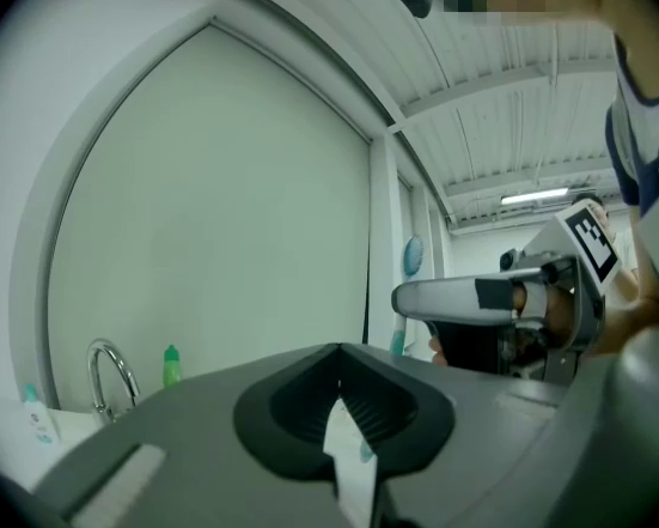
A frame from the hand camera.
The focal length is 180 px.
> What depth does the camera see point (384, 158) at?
1339 mm
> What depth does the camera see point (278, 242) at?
771 mm
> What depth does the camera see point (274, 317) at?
728 mm
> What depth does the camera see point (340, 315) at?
1033 mm
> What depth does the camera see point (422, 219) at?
1980 mm
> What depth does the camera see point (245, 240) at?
665 mm
